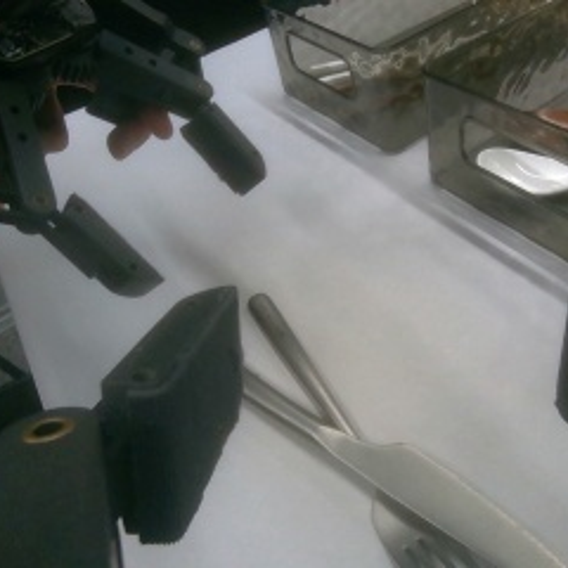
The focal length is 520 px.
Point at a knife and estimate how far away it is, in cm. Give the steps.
Pixel: (401, 472)
Edge pixels: (386, 492), (413, 450)
Span in pixels = sqrt((413 - 386)^2 + (492 - 450)^2) = 50 px
True span ≈ 1.9 cm
Depth = focal length * true span / span in pixels = 520 * 1.9 / 50 = 19.8 cm
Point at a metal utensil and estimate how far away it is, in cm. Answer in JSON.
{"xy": [420, 545], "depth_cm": 19.1}
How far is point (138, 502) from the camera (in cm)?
6.9
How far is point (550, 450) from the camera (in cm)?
21.2
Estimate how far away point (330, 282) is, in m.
0.293
